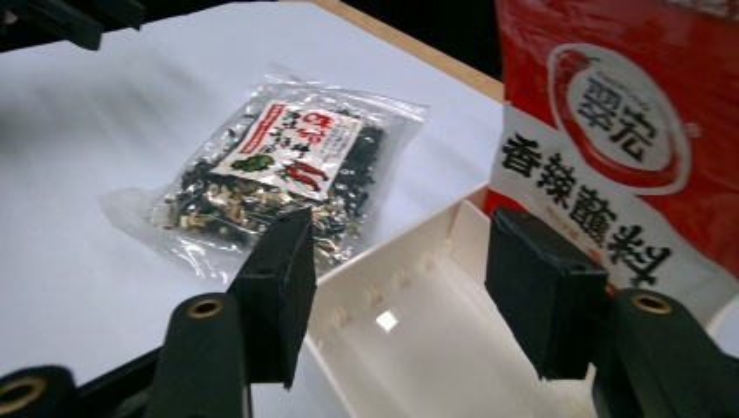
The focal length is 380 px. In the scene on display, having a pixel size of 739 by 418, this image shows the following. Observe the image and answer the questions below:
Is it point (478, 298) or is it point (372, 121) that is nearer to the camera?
point (478, 298)

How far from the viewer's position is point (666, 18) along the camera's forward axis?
0.133m

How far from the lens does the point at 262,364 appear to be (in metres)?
0.073

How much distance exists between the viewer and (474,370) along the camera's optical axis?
9.34 inches

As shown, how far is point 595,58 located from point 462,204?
0.382 ft

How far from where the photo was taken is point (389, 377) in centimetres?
23.2

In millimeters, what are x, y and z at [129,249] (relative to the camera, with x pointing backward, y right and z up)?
(-288, -183, -31)

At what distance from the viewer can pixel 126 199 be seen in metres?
0.288

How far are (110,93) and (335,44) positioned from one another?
28.5 centimetres

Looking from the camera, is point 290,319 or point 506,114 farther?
point 506,114

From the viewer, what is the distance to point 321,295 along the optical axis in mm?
222

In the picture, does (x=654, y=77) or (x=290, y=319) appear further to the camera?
(x=654, y=77)

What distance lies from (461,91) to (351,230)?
0.876 ft

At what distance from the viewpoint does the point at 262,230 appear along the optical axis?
0.280 metres

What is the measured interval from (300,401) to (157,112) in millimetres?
340

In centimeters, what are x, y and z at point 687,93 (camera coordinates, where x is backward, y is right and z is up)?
(-14.0, 11.8, 4.3)

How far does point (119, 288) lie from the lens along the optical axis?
0.876 feet
